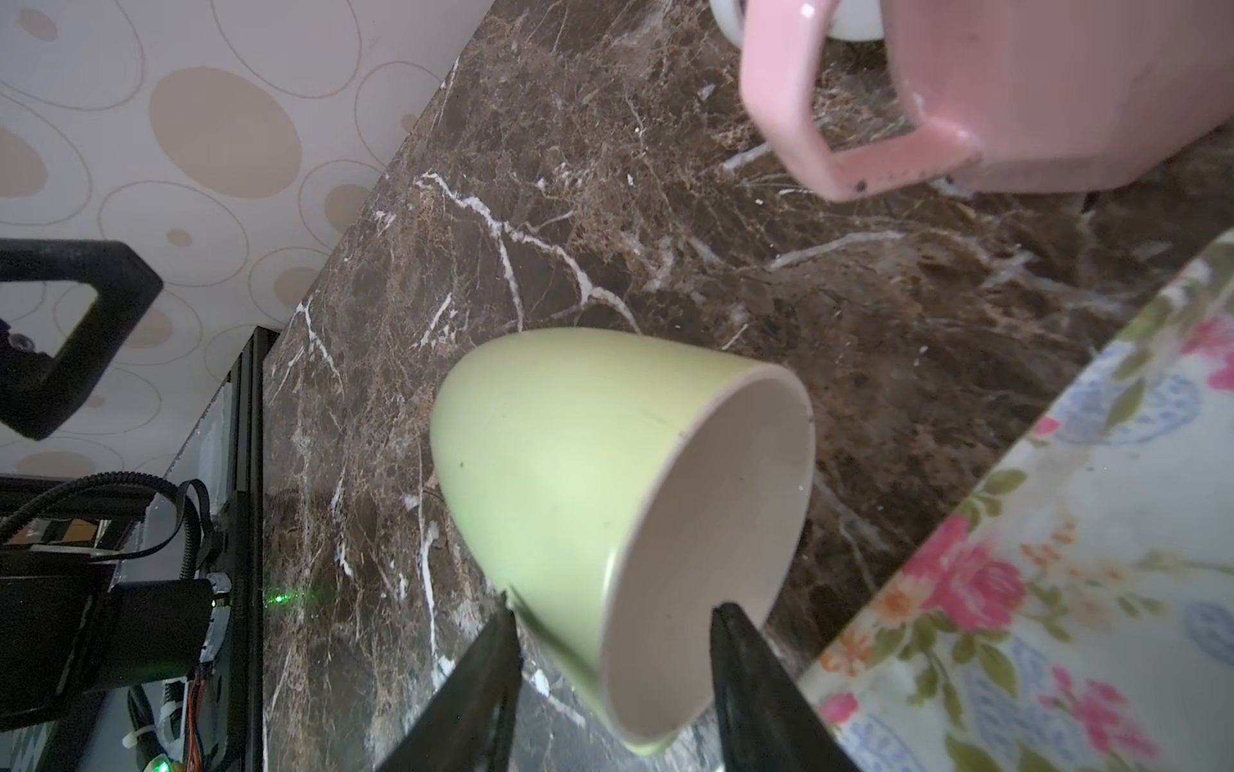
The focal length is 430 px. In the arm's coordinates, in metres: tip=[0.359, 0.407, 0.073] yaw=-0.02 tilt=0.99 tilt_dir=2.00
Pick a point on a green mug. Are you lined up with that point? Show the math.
Green mug: pixel (623, 454)
Where the gripper would land if lowered vertically: (617, 629)
Offset right in the picture ≈ 0.018 m
Offset up in the picture ≈ 0.029 m
Picture right, in the arm's axes = (cos(yaw), sin(yaw)) = (cos(-0.02), sin(-0.02)) = (1.000, -0.020)
Picture up, in the arm's axes = (-sin(yaw), cos(yaw)) = (0.020, 1.000)
Move = offset right × picture right + offset up × picture up = 0.018 × (1.000, -0.020) + 0.029 × (0.020, 1.000) = (0.019, 0.029) m
Target = tip + move = (0.359, 0.407) + (0.019, 0.029) = (0.378, 0.436) m
Length of the move = √(0.019² + 0.029²) = 0.035 m
Lined up (within 0.02 m)? 0.035 ≥ 0.02, so no
